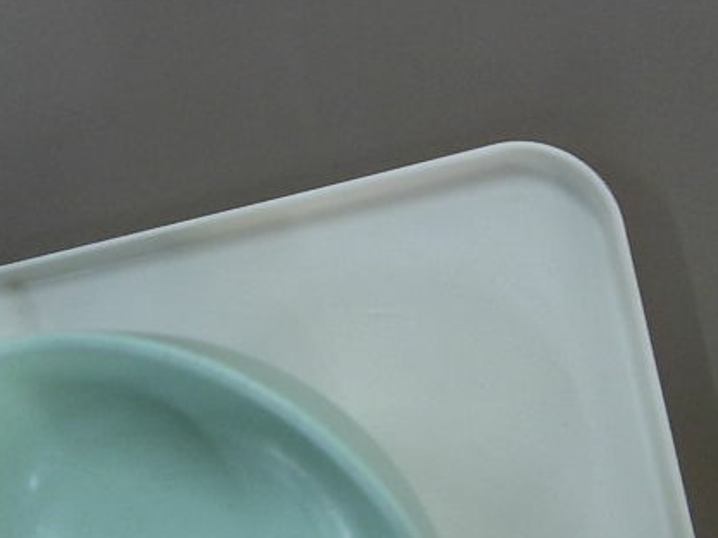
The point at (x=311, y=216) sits 29.5cm from the camera.
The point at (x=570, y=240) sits 26.6cm from the camera.
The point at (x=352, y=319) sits 29.5cm from the camera.
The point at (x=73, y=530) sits 20.9cm from the camera.
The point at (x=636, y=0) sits 25.3cm from the camera.
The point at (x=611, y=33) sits 25.7cm from the camera.
